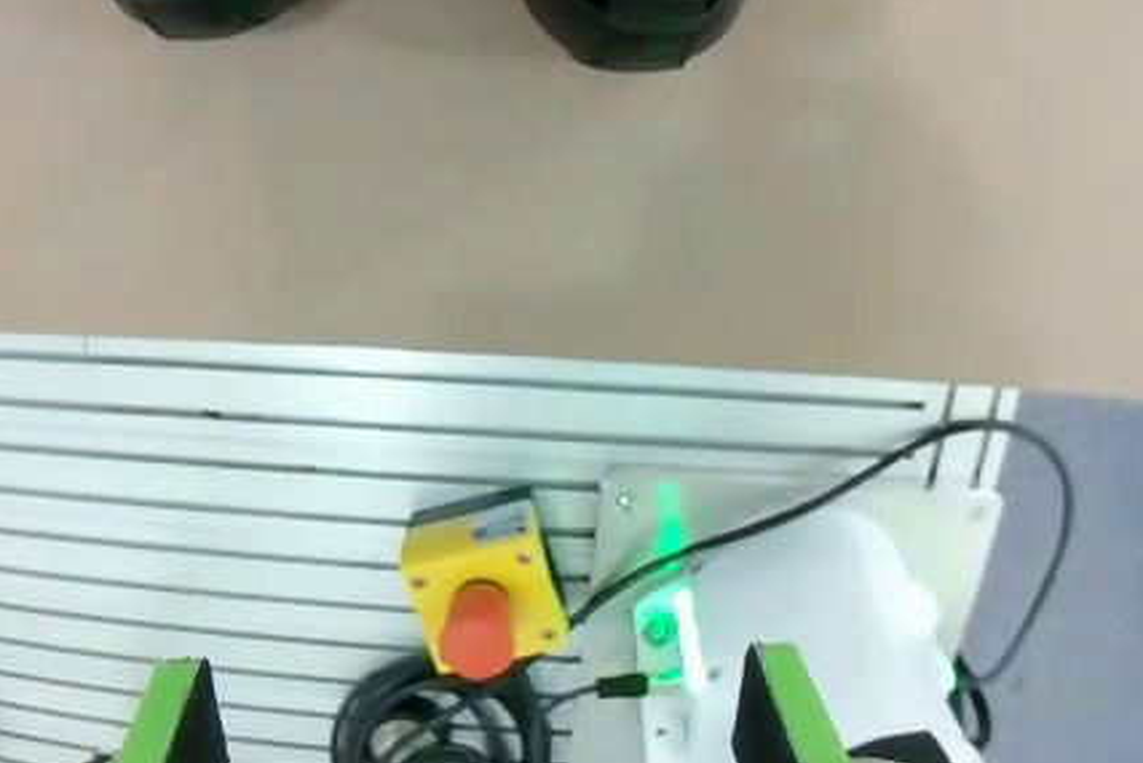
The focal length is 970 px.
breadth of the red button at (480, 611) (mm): 34
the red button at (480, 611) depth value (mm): 475
